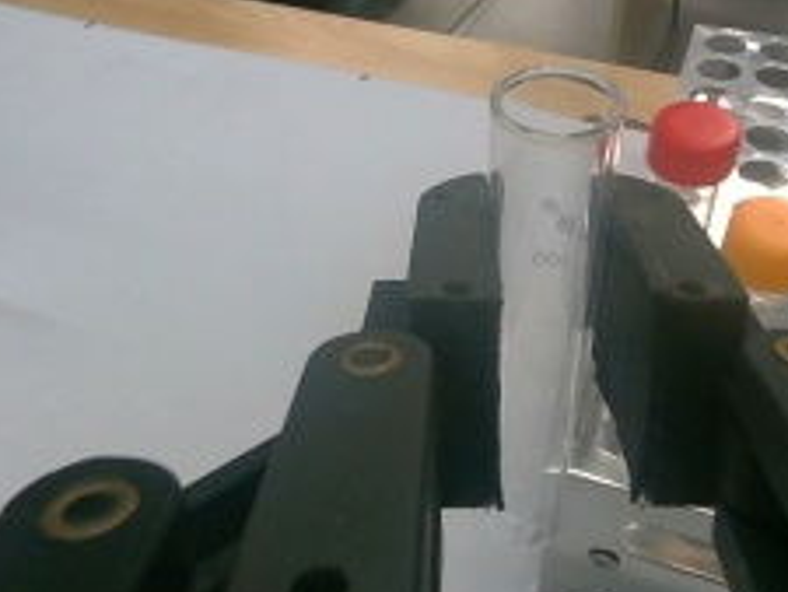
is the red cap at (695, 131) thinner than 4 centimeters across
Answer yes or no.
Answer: yes
